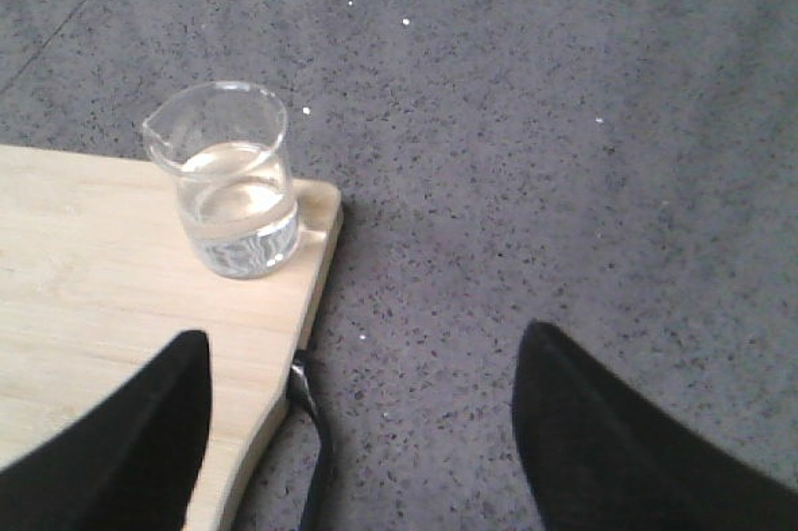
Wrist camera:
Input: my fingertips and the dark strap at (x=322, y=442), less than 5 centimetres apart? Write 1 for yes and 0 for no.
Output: 0
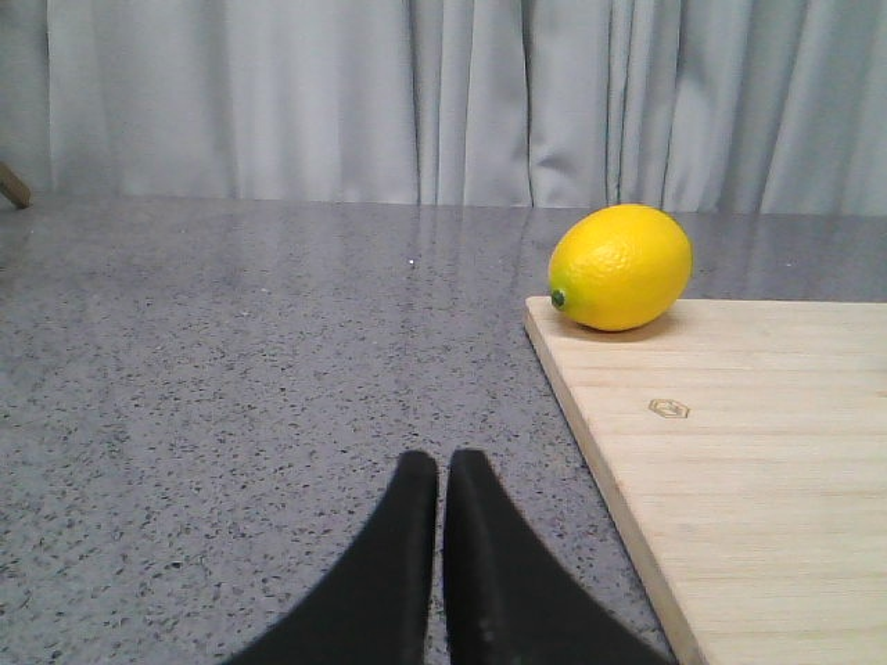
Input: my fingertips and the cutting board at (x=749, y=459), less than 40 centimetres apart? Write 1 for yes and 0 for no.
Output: 1
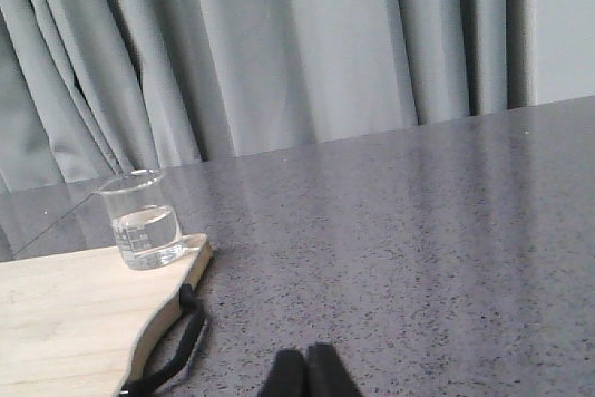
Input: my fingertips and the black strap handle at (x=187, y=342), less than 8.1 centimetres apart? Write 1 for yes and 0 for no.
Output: 0
